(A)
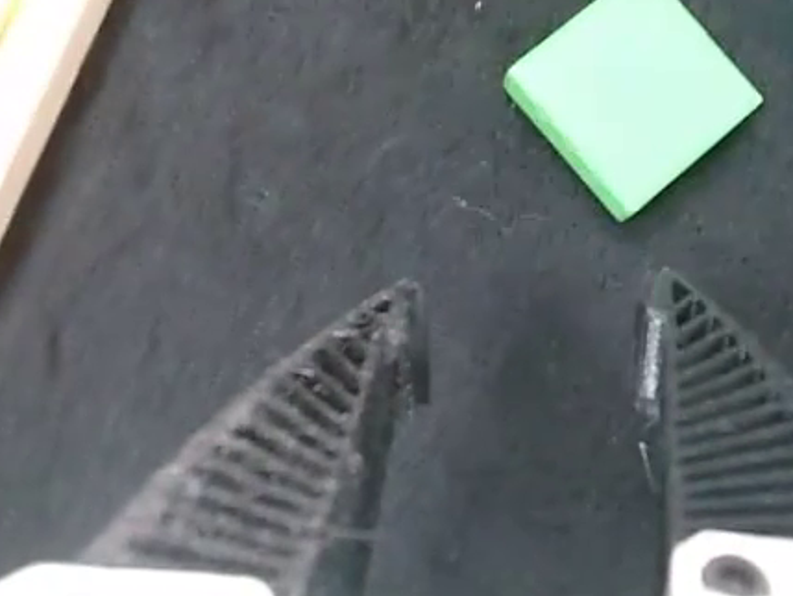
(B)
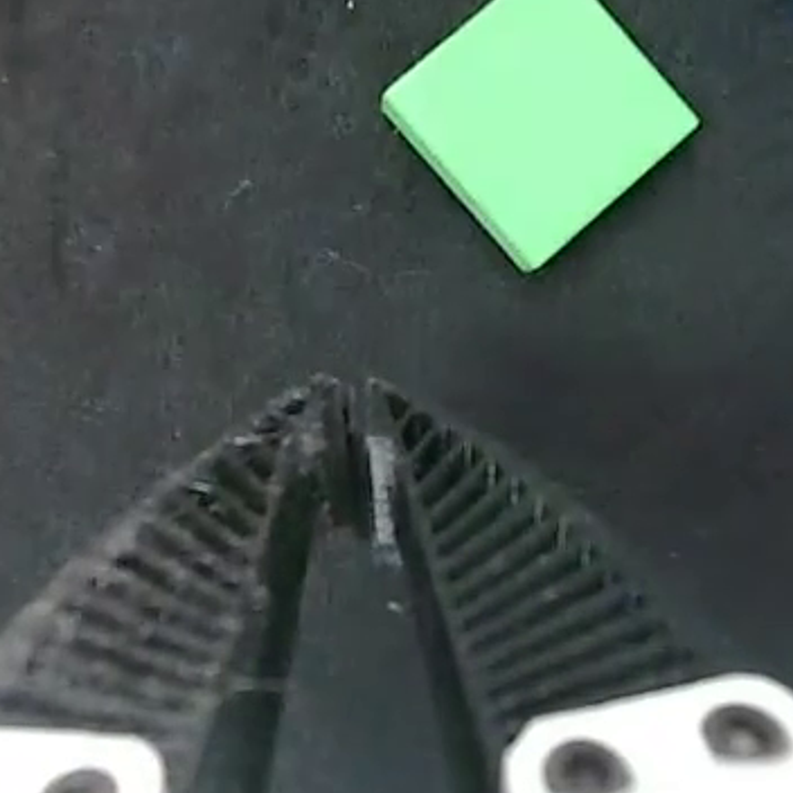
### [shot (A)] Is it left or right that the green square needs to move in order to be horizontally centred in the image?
left

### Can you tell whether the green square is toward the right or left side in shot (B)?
right

